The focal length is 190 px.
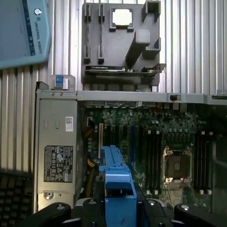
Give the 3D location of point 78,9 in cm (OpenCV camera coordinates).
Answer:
(-9.5, -27.9, 49.5)

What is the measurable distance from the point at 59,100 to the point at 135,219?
10.06 inches

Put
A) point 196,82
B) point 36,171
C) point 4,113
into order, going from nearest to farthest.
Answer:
1. point 36,171
2. point 4,113
3. point 196,82

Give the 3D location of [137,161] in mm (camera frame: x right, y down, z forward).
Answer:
(59, 122, 477)

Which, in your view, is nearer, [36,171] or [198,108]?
[36,171]

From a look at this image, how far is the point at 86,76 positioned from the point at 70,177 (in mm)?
262

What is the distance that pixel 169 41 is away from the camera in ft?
1.668

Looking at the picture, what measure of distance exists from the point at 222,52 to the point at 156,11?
0.210 meters

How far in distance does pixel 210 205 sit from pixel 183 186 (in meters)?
0.087

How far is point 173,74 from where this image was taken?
19.90 inches

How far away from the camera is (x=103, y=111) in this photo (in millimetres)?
473

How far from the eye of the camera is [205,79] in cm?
51.1

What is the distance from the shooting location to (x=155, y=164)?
480 mm

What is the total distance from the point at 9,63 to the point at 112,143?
0.326 m

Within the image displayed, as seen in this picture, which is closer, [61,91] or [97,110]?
[61,91]

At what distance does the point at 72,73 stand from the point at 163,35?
0.264m

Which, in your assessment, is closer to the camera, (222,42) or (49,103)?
(49,103)

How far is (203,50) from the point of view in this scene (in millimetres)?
515

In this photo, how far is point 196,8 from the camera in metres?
0.519

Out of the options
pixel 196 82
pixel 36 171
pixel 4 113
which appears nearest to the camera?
pixel 36 171

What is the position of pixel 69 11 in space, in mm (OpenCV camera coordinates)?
(-119, -274, 491)

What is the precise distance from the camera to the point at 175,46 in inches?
20.05

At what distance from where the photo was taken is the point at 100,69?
414mm
